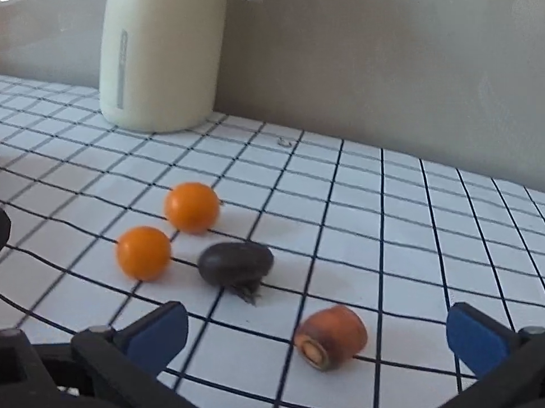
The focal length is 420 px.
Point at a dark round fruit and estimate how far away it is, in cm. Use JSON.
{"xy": [235, 262], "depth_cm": 22.8}
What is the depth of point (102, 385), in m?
0.067
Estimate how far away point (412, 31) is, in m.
0.447
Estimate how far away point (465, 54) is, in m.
0.449
